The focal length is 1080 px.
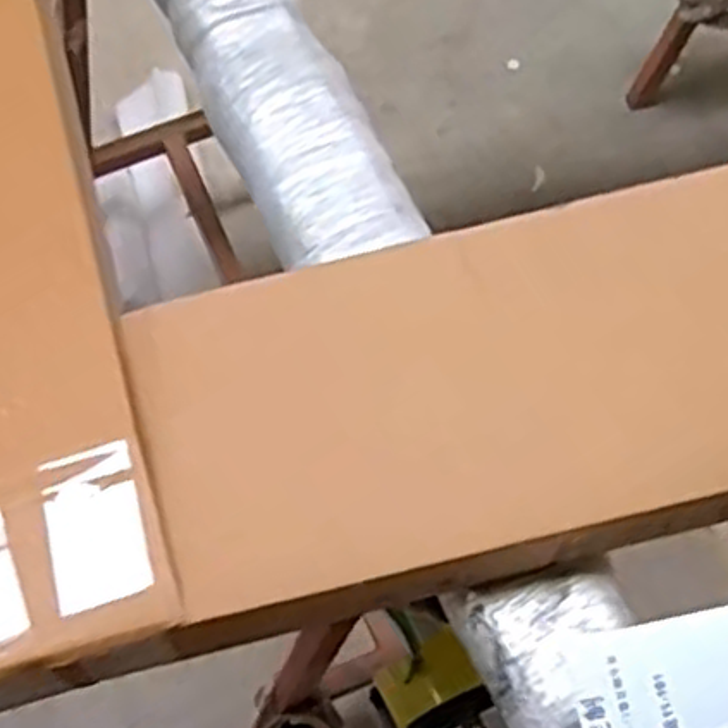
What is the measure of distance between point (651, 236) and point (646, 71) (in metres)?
1.33

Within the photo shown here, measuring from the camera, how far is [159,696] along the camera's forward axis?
129.3 cm

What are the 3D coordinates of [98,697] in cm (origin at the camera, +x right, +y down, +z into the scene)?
(-32.5, 40.9, 128.1)

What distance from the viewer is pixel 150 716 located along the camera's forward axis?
1293 mm

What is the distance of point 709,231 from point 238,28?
0.36m

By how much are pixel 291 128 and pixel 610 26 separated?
4.363ft

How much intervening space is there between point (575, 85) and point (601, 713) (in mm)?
1591

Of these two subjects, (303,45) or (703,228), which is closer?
(703,228)

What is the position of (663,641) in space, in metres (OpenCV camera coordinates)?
(0.111, 0.103, 0.396)

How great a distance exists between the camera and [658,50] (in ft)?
5.80

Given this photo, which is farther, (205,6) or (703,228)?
(205,6)

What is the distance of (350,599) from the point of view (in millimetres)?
523

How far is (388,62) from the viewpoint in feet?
6.25

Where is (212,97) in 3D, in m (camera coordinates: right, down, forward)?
(-0.102, -0.178, 0.740)

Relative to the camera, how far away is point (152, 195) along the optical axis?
1605 millimetres

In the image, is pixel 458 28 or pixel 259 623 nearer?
pixel 259 623

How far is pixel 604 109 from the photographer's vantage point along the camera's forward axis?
1.84 meters

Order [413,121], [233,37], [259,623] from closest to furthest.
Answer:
[259,623]
[233,37]
[413,121]

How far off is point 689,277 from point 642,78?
1344 millimetres

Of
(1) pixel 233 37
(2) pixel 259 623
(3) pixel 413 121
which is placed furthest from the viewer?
(3) pixel 413 121

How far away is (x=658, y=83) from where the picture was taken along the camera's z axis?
1.82 m

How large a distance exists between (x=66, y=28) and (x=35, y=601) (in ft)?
3.04

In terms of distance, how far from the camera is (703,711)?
39.1cm
